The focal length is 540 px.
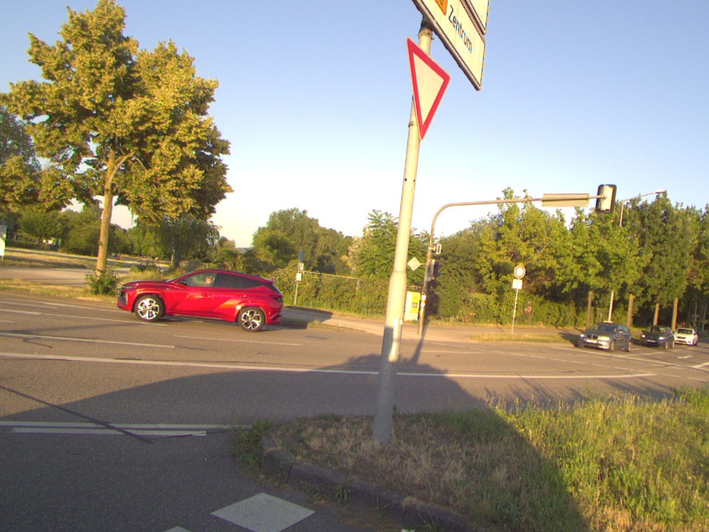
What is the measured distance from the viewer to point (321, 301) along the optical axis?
3082 cm

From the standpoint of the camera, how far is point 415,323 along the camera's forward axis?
27.0 metres

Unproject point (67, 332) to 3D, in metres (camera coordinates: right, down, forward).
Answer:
(-5.68, 1.30, 11.49)

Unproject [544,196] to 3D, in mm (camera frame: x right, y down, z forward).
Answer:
(7024, -2486, 19423)

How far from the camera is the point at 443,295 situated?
32.3 metres

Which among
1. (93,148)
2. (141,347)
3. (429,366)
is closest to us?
(141,347)

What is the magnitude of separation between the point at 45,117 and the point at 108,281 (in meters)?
6.39

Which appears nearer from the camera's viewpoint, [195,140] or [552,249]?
[195,140]

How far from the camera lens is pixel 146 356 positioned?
948 centimetres

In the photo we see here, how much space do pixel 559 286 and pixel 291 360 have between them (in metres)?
27.6

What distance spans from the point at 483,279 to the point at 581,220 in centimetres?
785

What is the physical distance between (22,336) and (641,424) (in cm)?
1019

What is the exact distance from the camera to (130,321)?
15.4 metres

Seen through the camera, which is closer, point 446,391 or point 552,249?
point 446,391

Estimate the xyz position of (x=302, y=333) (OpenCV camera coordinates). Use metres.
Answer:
(-1.63, 2.11, 17.64)

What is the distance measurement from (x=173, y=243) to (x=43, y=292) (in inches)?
1210

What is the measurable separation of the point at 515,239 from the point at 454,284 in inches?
174

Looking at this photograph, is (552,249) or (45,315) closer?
(45,315)

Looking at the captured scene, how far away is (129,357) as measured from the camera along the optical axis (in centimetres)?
927

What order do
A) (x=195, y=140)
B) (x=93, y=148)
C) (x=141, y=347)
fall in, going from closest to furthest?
(x=141, y=347) < (x=195, y=140) < (x=93, y=148)

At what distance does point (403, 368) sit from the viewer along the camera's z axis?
11667 millimetres

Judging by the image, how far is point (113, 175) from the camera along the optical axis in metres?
21.4

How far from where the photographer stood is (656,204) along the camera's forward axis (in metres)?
37.6
